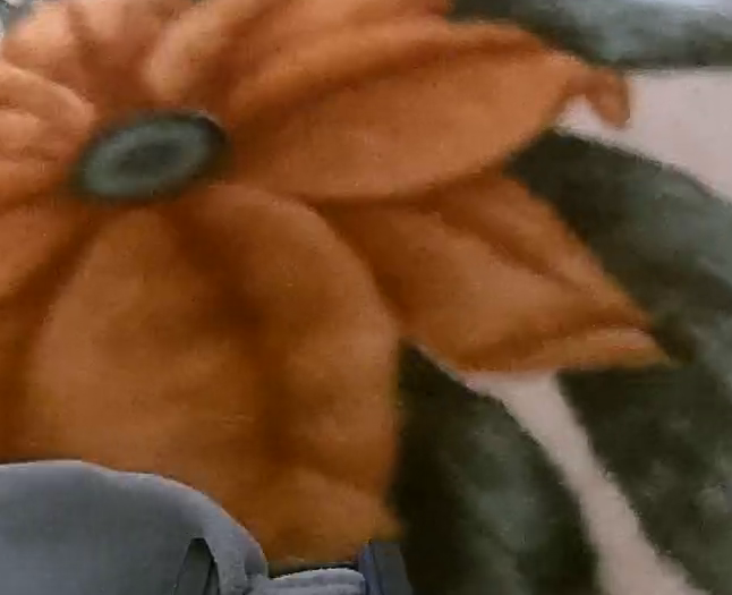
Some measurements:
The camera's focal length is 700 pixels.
Between the spot at (476, 575) and the spot at (90, 236), the lens is nearest to the spot at (476, 575).
The spot at (416, 44) has a depth from the camera of 373mm.
distance from the spot at (483, 60) to the spot at (64, 24) is roughly 272mm
The estimated depth of the spot at (64, 24) from the camera is 413mm.
In the depth comparison of the spot at (483, 60) and the spot at (81, 535), the closer one is the spot at (81, 535).
The spot at (469, 17) appears at a camera distance of 387mm.
